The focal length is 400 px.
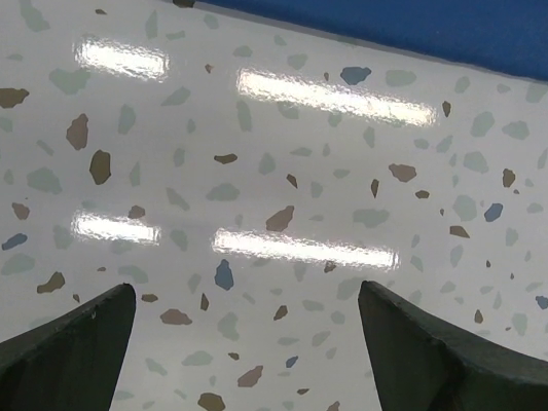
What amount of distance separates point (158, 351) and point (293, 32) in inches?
8.87

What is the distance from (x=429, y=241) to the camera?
0.948ft

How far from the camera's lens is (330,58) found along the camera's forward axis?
0.820 ft

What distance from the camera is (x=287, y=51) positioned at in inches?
9.64

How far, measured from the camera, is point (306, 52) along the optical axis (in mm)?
247

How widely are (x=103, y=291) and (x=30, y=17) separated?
0.163m

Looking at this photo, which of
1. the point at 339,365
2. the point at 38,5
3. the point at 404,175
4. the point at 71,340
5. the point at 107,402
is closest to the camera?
the point at 71,340

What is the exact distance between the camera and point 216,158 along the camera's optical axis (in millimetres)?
251

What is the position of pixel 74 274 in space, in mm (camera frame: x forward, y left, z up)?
(250, 127, -44)

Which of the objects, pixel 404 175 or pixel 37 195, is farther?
pixel 404 175

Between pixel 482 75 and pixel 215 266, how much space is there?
0.718 ft

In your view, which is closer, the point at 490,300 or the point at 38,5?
the point at 38,5

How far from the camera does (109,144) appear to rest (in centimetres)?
23.8

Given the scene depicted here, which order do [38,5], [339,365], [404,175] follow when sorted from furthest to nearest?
[339,365] → [404,175] → [38,5]

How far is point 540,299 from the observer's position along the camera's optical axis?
0.317 meters

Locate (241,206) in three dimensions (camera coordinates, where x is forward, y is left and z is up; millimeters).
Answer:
(260, 21, -1)

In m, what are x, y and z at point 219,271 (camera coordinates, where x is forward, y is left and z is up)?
(0.266, 0.036, -0.044)

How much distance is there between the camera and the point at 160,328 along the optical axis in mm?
267

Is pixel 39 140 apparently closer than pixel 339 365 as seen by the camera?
Yes

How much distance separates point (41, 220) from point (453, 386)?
24.2cm

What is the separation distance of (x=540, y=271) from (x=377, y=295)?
0.847 ft

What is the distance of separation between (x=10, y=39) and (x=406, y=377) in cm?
25.2

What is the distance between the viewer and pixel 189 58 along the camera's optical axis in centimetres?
23.6
